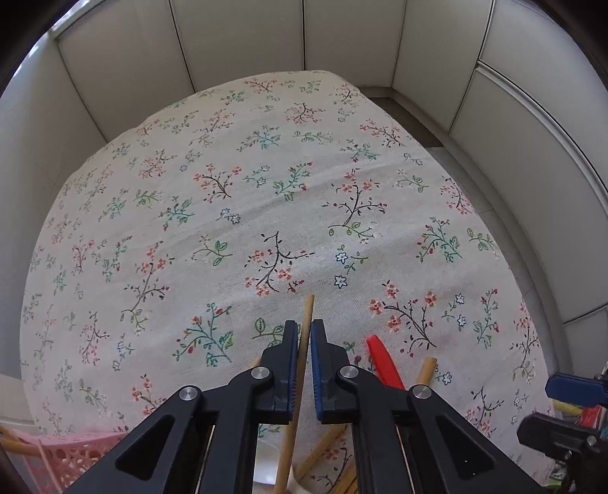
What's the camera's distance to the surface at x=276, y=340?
The surface at x=276, y=340 sits about 15.4 centimetres away.
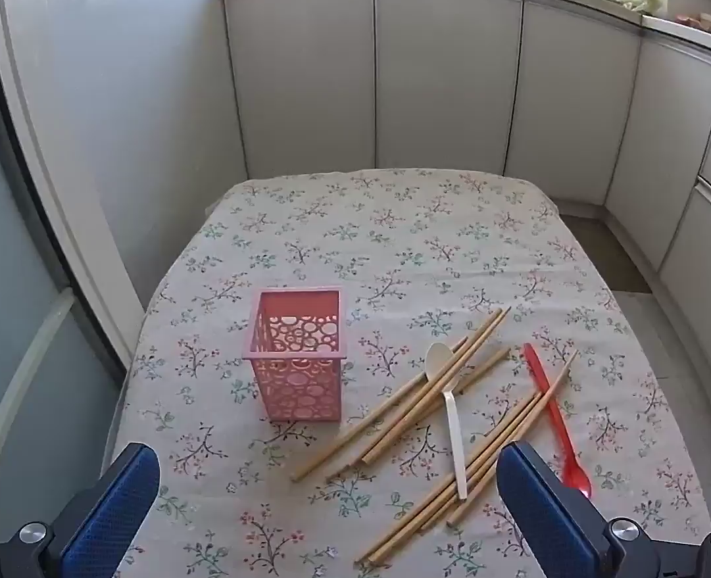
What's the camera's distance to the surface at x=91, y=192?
The surface at x=91, y=192 sits about 32.9 centimetres away.
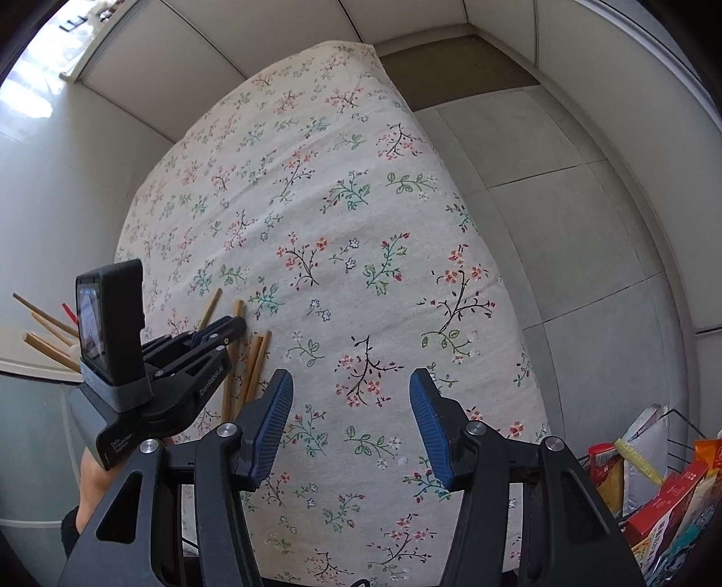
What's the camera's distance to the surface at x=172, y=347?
The surface at x=172, y=347 sits about 20.9 centimetres away.
